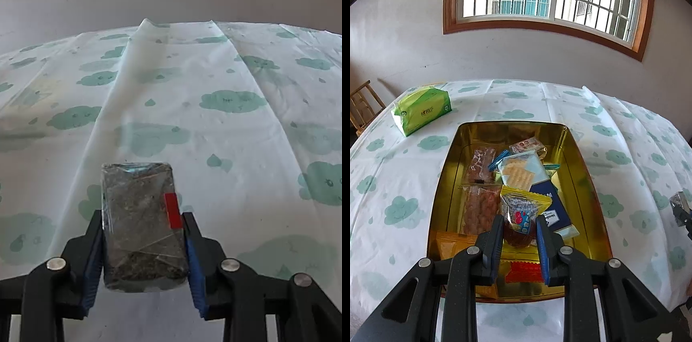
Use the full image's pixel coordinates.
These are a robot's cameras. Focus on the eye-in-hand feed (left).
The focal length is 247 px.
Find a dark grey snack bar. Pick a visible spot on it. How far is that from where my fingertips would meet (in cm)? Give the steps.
Where the fingertips would meet: at (144, 220), depth ≈ 12.9 cm
Dark grey snack bar: at (141, 220), depth ≈ 10.5 cm
Forward = object depth − fingertip depth = 10.5 − 12.9 = -2.4 cm
Right of the fingertips ≈ -0.1 cm
Down from the fingertips ≈ -0.7 cm
Straight-line distance = √(forward² + right² + down²) = √((-2.4)² + (-0.1)² + (-0.7)²) = 2.5 cm
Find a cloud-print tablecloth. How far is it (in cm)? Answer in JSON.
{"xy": [228, 123], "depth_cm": 21.6}
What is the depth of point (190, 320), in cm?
10.4
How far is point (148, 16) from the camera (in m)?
1.075
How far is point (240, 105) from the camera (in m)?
0.235
